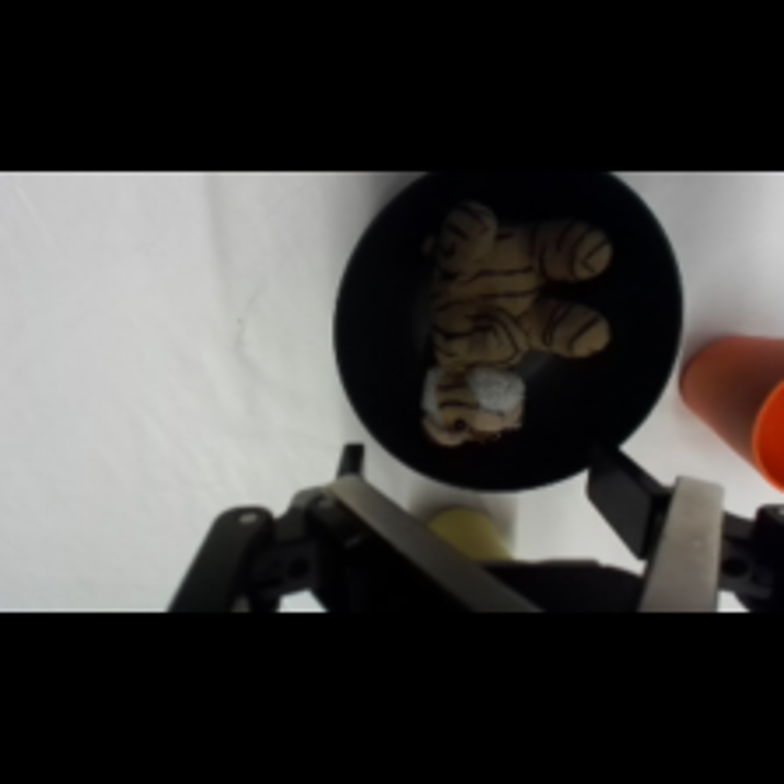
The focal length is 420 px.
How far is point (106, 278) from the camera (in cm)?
27.7
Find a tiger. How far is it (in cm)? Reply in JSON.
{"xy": [498, 323], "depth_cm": 23.4}
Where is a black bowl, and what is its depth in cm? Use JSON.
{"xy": [369, 351], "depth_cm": 24.8}
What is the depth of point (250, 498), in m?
0.323
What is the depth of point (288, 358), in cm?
28.7
